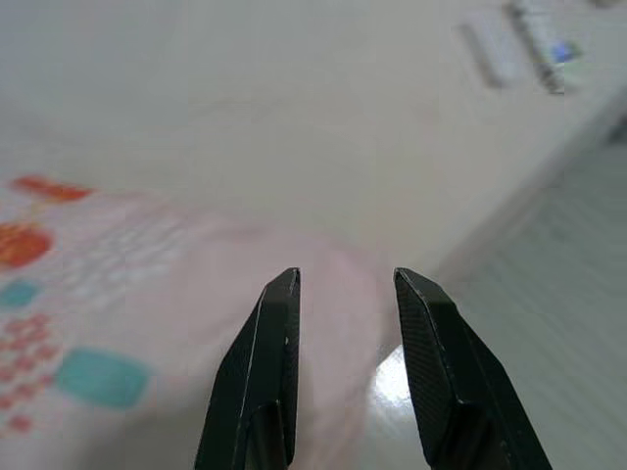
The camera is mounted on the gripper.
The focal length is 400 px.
the surface at x=537, y=443 distance to camera - 0.06 metres
range offset the surface at x=544, y=94 behind the surface at x=267, y=349 - 0.40 metres
distance the surface at x=544, y=94 to the surface at x=267, y=349 - 0.52 metres
distance between the surface at x=537, y=443 and the surface at x=85, y=318 - 0.19 metres
depth of the surface at x=175, y=230 - 0.24 metres
the surface at x=20, y=397 depth value - 0.17 metres
point-to-point distance the surface at x=114, y=346–the surface at x=175, y=230 - 0.08 metres
range to the surface at x=114, y=346 - 0.18 metres
